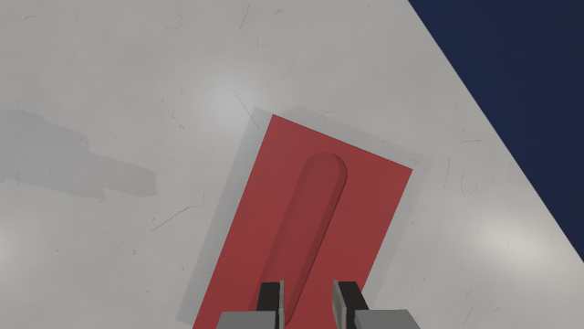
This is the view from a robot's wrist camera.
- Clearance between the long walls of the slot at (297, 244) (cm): 3.4 centimeters
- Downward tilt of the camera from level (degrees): 84 deg
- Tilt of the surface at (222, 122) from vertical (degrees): 90 deg
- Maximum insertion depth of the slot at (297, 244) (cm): 0.4 centimeters
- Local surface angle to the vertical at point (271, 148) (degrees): 90 deg
